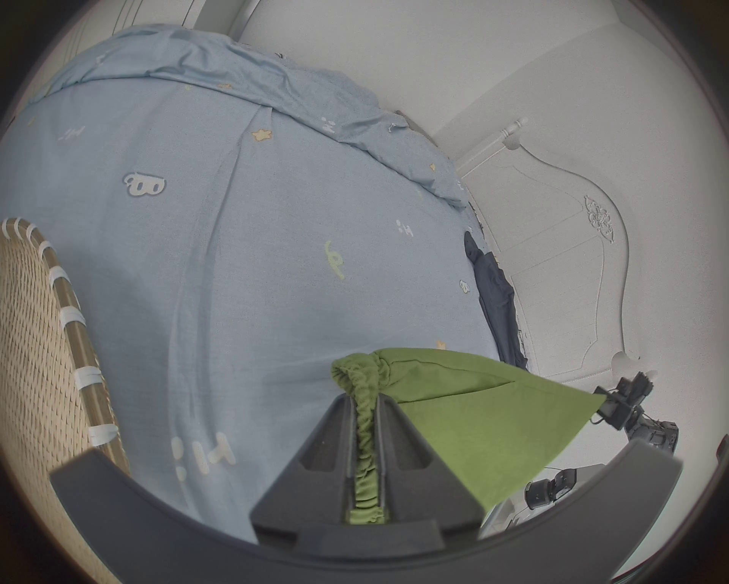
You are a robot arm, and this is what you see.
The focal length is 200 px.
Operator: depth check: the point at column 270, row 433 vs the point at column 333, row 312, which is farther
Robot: the point at column 333, row 312
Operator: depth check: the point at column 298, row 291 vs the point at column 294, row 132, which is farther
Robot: the point at column 294, row 132
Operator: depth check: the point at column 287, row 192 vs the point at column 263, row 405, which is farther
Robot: the point at column 287, row 192
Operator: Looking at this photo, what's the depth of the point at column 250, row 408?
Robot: 5.0 inches
